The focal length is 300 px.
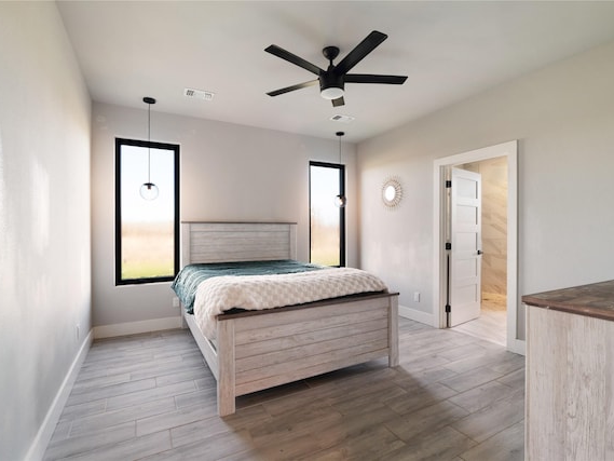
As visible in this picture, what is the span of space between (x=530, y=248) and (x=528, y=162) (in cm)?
89

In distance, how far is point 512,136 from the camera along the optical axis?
3222mm

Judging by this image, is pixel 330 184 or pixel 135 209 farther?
pixel 330 184

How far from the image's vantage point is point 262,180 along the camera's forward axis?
475 centimetres

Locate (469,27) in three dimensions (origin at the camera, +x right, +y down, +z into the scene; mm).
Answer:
(1277, -1587, 2338)

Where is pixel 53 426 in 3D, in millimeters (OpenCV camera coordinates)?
(-1641, 1272, 2005)

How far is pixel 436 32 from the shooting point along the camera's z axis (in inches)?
94.6

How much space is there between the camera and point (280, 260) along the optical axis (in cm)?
464

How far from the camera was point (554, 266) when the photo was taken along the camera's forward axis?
288 cm

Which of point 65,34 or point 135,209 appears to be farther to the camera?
point 135,209

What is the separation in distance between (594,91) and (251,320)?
11.6 ft

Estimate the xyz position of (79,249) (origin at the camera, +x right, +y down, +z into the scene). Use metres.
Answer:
(-2.21, 0.19, 3.00)

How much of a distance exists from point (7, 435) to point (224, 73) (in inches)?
120

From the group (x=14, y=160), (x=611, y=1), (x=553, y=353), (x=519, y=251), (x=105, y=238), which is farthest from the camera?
(x=105, y=238)

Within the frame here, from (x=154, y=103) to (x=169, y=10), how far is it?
184cm

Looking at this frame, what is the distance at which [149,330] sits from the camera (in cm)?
397

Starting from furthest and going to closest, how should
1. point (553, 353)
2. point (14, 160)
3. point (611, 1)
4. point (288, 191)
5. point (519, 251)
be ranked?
point (288, 191), point (519, 251), point (611, 1), point (14, 160), point (553, 353)

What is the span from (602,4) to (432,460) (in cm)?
324

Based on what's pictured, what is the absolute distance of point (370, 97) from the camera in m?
3.61

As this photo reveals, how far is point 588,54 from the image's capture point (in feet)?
8.63

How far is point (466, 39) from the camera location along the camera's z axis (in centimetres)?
248

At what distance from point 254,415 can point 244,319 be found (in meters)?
0.67

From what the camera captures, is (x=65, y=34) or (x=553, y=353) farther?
(x=65, y=34)
